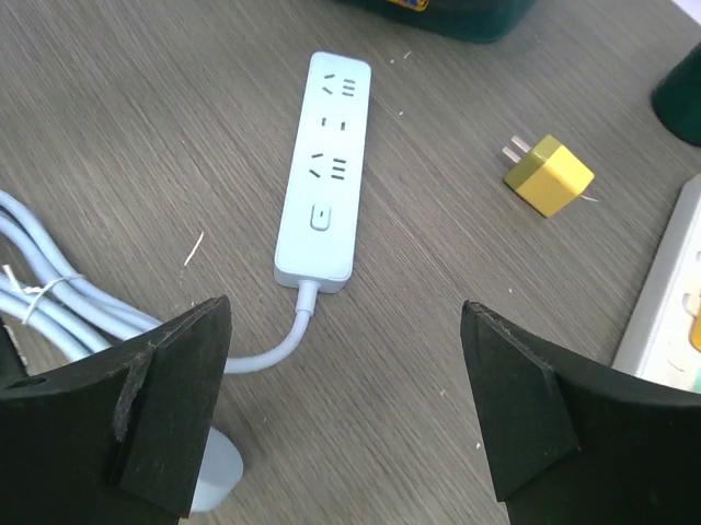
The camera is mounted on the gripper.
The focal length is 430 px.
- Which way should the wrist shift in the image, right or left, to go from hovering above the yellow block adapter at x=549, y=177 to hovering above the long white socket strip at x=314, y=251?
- Left.
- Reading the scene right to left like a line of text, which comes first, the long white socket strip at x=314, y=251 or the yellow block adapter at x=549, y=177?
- The yellow block adapter.
